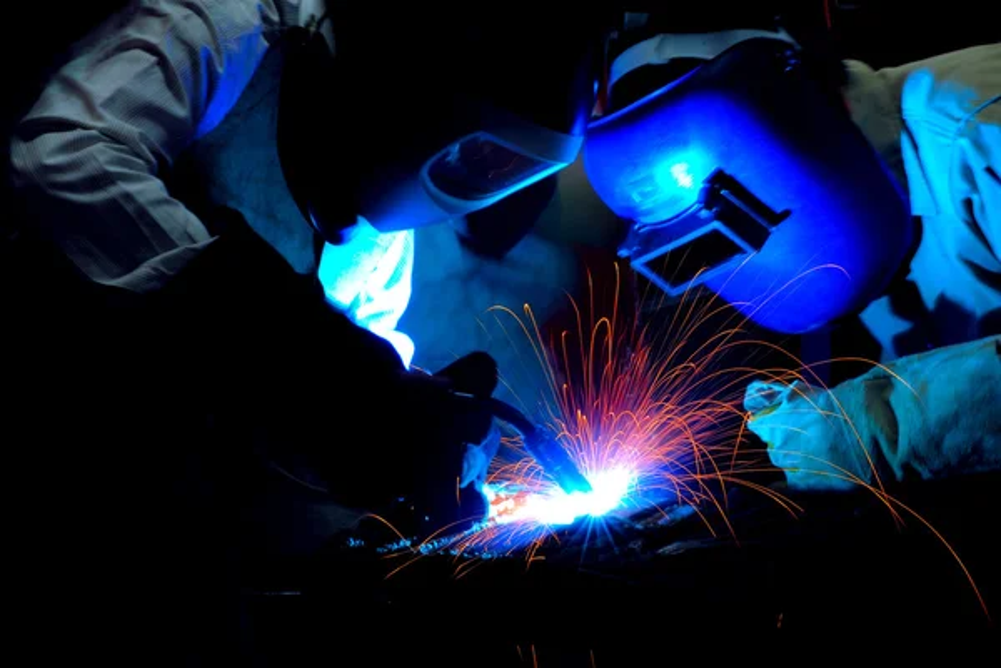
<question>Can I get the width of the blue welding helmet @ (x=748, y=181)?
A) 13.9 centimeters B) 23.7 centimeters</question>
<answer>B</answer>
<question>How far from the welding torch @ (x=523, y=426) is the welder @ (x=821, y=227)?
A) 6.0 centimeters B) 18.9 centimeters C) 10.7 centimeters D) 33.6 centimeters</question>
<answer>D</answer>
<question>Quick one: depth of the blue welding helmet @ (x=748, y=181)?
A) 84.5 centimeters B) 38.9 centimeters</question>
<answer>A</answer>
